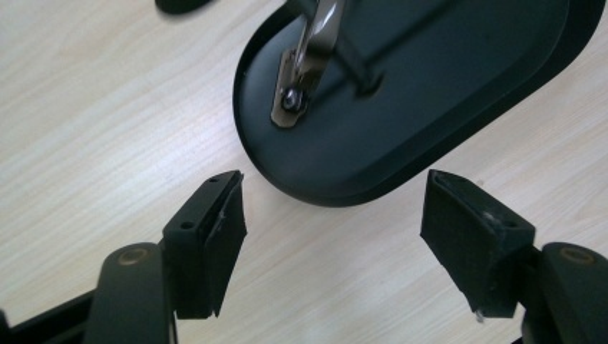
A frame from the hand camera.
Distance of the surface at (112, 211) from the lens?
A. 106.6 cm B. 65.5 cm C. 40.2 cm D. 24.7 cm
D.
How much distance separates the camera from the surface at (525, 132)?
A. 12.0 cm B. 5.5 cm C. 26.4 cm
C.
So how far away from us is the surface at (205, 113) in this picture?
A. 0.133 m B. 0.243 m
B.
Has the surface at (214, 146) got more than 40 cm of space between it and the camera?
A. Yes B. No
B.
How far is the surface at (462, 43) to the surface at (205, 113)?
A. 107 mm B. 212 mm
B.
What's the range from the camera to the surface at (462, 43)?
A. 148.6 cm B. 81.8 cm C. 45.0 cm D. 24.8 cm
D.
